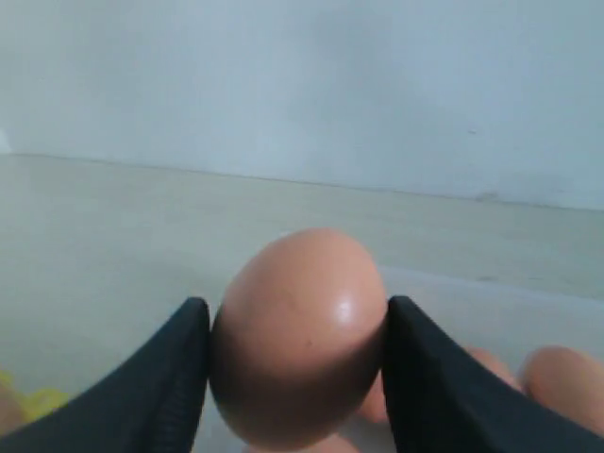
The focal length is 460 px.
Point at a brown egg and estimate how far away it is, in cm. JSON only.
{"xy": [298, 329], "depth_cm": 9.9}
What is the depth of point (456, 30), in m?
0.394
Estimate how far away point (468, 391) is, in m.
0.077
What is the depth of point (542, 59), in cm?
37.4
